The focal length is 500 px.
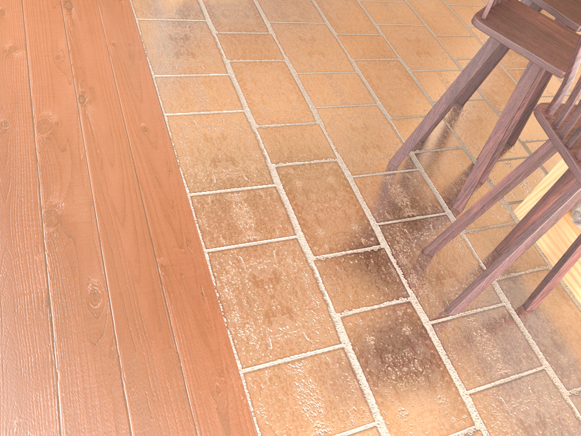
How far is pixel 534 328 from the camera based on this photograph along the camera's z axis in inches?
86.4

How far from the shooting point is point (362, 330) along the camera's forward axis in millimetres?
1988

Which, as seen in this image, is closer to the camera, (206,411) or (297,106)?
(206,411)

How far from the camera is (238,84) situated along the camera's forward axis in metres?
2.76

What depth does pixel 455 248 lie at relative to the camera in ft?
7.81

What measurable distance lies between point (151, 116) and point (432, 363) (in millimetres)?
1695

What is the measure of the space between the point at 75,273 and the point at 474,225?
6.04 ft

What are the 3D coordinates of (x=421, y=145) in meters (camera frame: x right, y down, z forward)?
(0.73, -0.40, 2.80)

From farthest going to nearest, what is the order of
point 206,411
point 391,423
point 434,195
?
point 434,195 → point 391,423 → point 206,411

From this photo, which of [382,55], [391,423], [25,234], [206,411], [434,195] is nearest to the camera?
[206,411]

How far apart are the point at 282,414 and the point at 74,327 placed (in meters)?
0.77

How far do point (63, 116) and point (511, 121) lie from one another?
2.01 metres

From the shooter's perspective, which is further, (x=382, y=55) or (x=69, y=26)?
(x=382, y=55)

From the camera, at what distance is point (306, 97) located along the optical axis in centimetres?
283

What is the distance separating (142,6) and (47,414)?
2.37 metres

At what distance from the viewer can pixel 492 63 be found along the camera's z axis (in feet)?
9.41

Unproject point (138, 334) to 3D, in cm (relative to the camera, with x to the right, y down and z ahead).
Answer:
(-53, 41, 177)

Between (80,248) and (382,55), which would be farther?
(382,55)

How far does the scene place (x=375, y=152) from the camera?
2674 mm

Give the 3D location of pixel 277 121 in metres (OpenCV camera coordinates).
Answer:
(-0.07, -0.51, 2.64)

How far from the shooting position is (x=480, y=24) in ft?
6.49

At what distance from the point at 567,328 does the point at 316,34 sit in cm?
223

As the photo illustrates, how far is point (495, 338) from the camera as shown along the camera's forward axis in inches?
83.2
